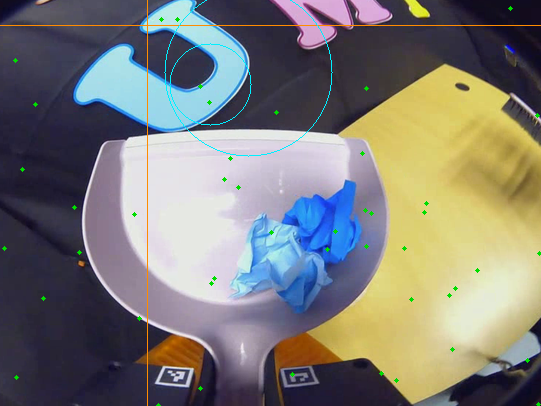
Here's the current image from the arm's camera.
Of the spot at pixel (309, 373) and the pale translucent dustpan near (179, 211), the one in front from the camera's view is the spot at pixel (309, 373).
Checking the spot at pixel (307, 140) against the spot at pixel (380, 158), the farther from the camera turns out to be the spot at pixel (380, 158).
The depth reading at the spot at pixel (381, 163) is 0.357 metres.
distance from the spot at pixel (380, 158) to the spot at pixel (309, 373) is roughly 0.376 metres
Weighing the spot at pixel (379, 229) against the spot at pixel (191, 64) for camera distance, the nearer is the spot at pixel (379, 229).
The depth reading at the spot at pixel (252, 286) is 0.137 metres.
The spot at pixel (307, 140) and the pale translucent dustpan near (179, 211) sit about 0.103 metres from each other.
